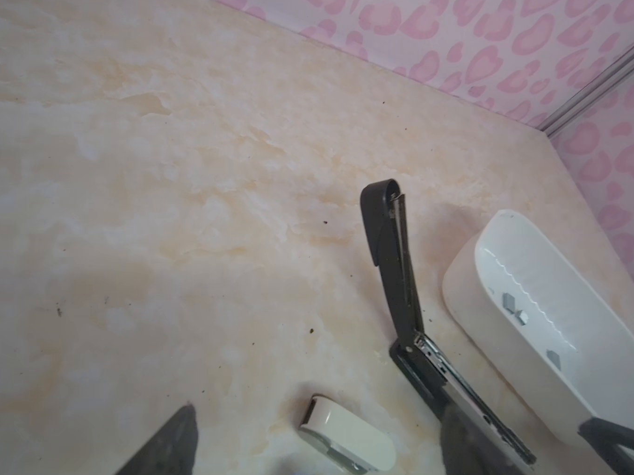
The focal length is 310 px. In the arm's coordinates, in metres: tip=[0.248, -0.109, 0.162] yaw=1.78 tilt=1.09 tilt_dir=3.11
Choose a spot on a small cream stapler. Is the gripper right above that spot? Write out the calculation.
Small cream stapler: pixel (357, 446)
Spot straight below the gripper: (216, 445)
Offset right in the picture ~ 0.088 m
Offset up in the picture ~ -0.001 m
Picture right, in the arm's axes = (cos(yaw), sin(yaw)) = (cos(1.78), sin(1.78)) = (-0.208, 0.978)
Picture up, in the arm's axes = (-sin(yaw), cos(yaw)) = (-0.978, -0.208)
Move = offset right * picture right + offset up * picture up = 0.088 * (-0.208, 0.978) + (-0.001) * (-0.978, -0.208) = (-0.017, 0.086) m
Goal = tip + move = (0.248, -0.109) + (-0.017, 0.086) = (0.231, -0.023) m
Length of the move = sqrt((-0.017)**2 + 0.086**2) = 0.088 m
Lined up (within 0.02 m)? 0.088 >= 0.02, so no
